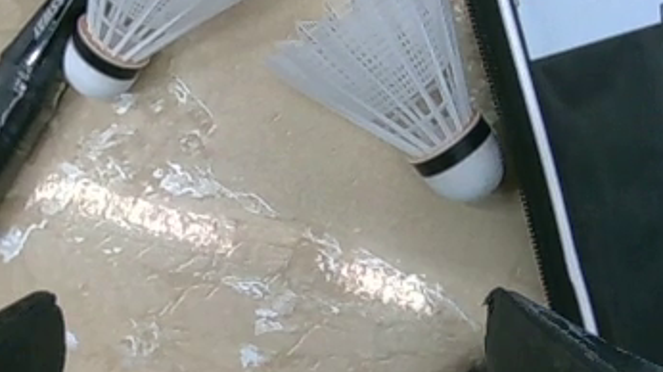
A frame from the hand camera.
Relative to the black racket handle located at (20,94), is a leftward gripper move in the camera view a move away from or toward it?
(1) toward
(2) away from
1

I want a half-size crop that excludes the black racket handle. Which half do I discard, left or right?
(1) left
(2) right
1

